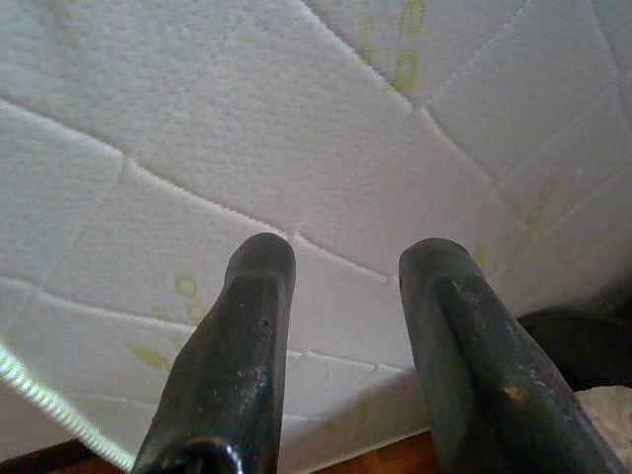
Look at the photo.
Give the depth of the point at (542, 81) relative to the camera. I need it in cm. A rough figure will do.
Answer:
About 25 cm.
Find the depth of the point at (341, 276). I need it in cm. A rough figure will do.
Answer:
About 32 cm.
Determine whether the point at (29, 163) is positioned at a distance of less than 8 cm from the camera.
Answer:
No.
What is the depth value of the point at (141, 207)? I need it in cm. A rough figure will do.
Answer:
About 22 cm.
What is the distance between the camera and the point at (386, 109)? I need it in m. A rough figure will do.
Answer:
About 0.23 m.
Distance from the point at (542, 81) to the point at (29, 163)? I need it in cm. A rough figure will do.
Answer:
About 29 cm.
